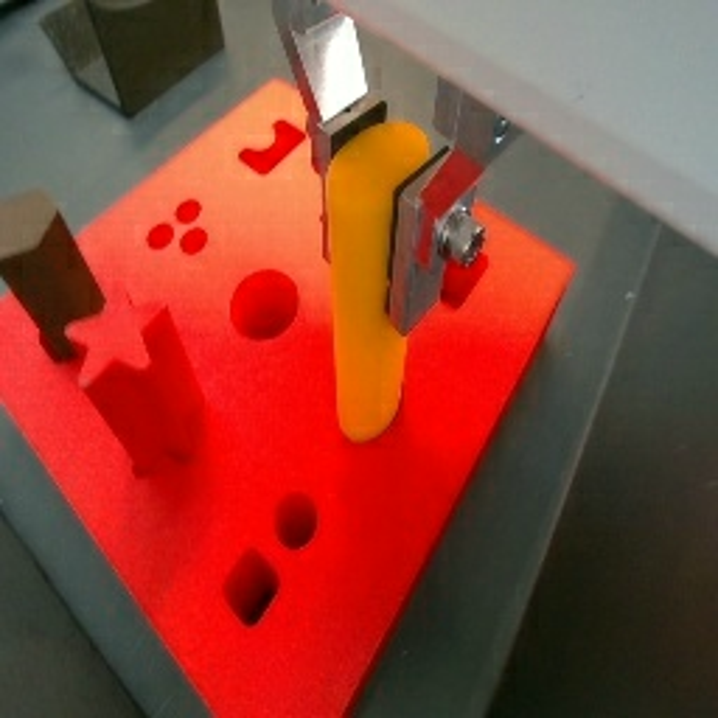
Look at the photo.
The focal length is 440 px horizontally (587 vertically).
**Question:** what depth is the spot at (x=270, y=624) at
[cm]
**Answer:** 16 centimeters.

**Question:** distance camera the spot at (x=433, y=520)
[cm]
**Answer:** 18 centimeters.

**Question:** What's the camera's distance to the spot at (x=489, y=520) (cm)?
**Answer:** 23 centimeters.

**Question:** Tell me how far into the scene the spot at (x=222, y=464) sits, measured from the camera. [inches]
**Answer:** 7 inches.

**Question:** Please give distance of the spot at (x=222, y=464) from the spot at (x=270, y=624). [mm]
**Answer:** 55 millimeters.

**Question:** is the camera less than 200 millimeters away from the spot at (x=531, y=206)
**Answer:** No.

